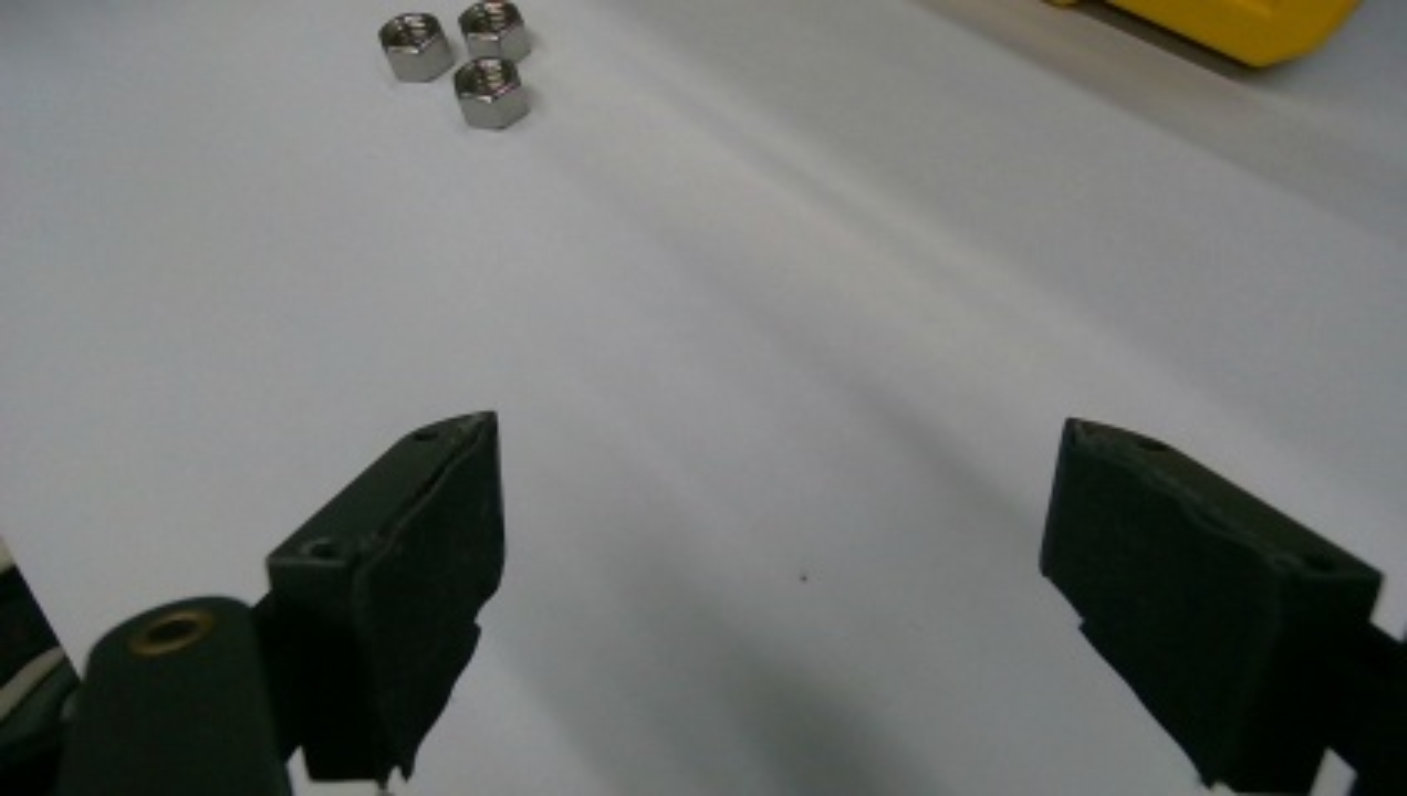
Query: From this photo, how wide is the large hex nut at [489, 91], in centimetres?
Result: ~2.0 cm
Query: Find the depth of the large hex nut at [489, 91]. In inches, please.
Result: ~9.1 in
